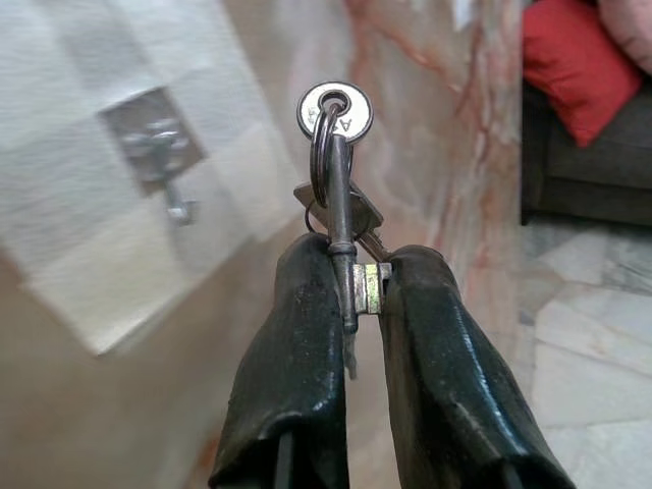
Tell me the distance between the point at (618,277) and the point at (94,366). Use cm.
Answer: Roughly 126.4cm.
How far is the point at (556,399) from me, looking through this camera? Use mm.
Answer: It's 912mm away.
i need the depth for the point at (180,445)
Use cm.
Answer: Roughly 15.1cm from the viewpoint.
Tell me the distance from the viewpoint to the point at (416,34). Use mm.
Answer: Roughly 263mm.
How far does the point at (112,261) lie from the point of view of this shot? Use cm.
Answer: It's roughly 11.8cm from the lens.
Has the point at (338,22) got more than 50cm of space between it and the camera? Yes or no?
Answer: No
